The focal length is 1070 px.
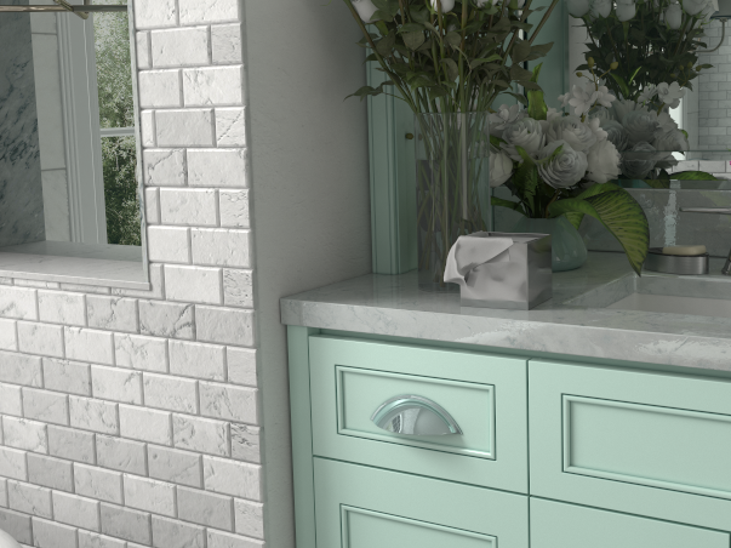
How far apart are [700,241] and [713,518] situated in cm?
79

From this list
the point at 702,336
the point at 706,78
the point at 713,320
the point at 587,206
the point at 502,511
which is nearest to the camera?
the point at 702,336

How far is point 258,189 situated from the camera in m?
1.77

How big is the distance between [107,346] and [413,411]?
2.04 feet

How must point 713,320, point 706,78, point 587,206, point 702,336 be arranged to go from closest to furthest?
point 702,336, point 713,320, point 587,206, point 706,78

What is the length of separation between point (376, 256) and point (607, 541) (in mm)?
724

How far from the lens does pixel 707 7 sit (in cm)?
208

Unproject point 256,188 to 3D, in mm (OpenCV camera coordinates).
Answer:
(-180, -141, 1767)

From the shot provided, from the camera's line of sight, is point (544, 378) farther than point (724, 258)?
No

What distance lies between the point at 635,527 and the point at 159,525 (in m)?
0.88

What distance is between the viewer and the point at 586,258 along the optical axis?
2.05 meters

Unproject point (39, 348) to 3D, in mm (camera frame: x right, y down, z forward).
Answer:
(-632, 144, 2088)

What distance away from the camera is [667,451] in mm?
1517

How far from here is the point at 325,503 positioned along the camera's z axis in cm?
186

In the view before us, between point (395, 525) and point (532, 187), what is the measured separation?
2.19ft

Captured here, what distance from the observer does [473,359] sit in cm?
166

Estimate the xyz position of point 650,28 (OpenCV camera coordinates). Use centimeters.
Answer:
(57, -49, 215)

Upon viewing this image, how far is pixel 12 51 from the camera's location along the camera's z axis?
227cm

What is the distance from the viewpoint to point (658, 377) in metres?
1.50

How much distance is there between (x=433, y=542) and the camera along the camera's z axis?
5.76 feet

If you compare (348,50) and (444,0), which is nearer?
(444,0)

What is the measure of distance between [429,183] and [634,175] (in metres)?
0.58
